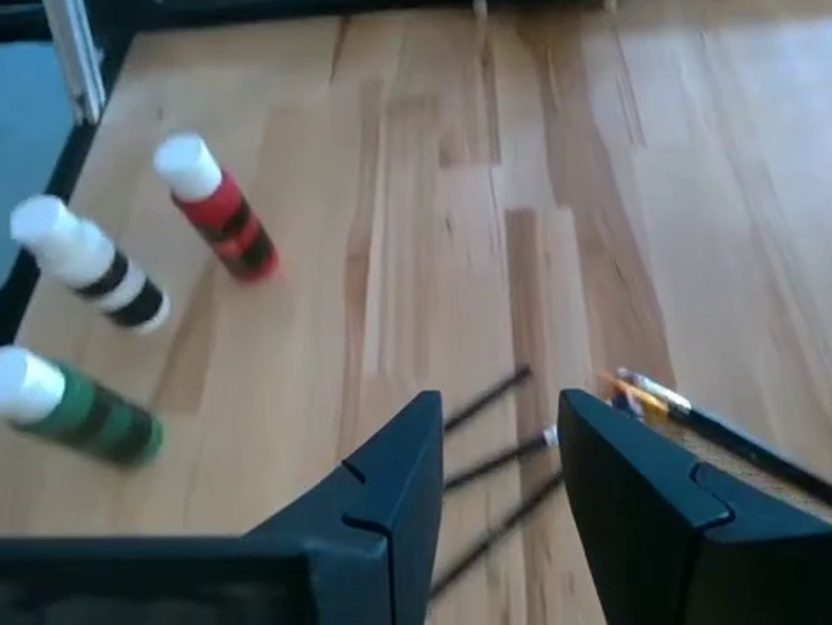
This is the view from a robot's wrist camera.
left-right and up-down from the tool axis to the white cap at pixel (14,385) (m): left 0.191 / down 0.052
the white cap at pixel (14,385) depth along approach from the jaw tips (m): 0.106
